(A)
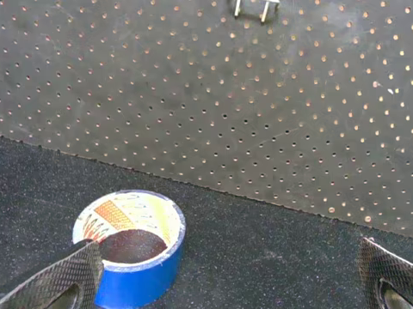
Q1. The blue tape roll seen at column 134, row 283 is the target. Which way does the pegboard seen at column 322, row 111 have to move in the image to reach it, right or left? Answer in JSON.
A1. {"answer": "left"}

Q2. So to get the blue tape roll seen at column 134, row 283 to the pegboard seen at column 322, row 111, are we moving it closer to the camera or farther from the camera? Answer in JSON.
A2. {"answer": "farther"}

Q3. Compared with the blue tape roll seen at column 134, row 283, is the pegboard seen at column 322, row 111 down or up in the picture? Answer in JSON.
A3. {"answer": "up"}

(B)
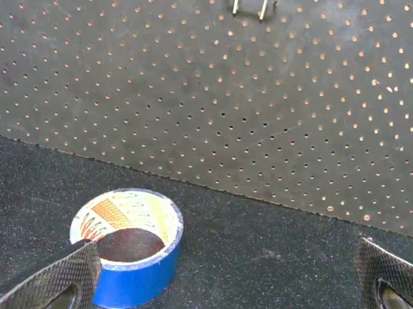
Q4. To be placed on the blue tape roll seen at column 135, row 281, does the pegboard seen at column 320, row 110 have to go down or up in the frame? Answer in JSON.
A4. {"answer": "down"}

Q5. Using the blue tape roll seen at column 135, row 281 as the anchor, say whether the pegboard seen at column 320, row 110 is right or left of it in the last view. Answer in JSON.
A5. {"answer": "right"}

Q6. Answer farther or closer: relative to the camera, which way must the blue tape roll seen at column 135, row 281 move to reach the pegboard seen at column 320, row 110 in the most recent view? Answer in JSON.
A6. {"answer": "farther"}

